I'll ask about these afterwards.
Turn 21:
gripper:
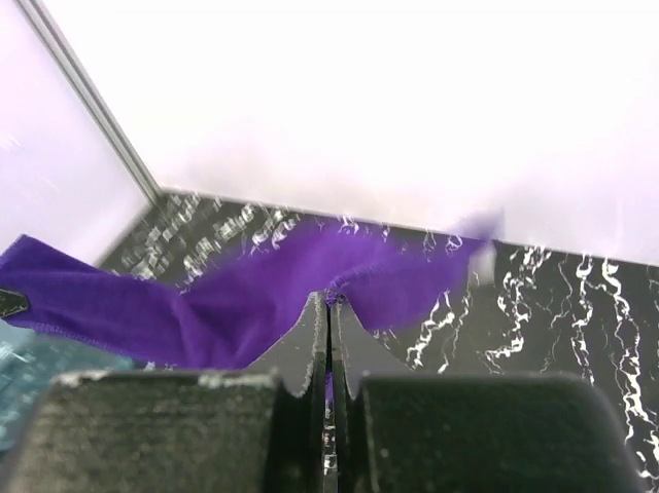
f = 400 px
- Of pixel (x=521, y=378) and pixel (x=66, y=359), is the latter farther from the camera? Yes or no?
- Yes
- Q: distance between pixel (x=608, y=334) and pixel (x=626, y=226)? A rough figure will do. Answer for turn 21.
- About 0.17 m, straight-line.
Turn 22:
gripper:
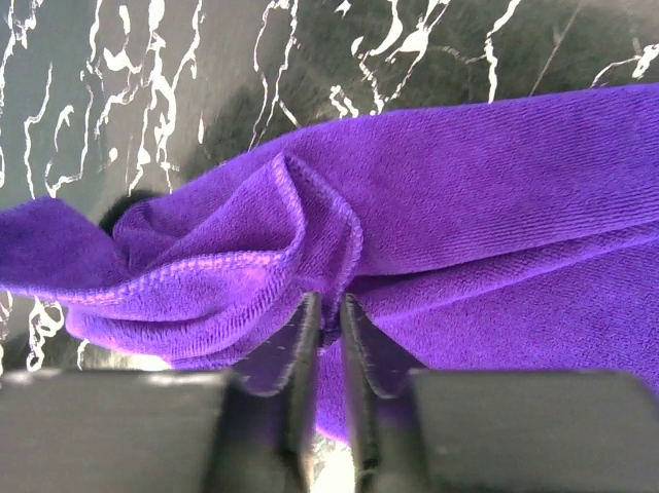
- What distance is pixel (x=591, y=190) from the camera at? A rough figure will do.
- Looks like 0.13 m.
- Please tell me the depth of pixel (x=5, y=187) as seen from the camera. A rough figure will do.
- Somewhere near 0.25 m.
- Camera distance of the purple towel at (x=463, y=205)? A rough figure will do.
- 0.15 m.
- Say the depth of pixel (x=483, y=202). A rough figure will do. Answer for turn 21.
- It's roughly 0.69 m from the lens.
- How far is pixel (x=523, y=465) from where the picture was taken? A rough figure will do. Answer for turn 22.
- About 0.03 m from the camera.
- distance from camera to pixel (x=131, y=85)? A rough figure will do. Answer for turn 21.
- Around 0.78 m.
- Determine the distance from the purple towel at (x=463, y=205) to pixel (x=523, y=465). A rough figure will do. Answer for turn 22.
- About 0.13 m.
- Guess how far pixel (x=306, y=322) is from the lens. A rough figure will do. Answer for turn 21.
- It's roughly 0.11 m from the lens.
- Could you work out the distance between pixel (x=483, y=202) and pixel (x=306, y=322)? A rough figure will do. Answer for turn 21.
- Just about 0.64 m.
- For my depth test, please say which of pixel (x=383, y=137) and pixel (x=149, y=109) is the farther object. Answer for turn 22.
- Looks like pixel (x=149, y=109).
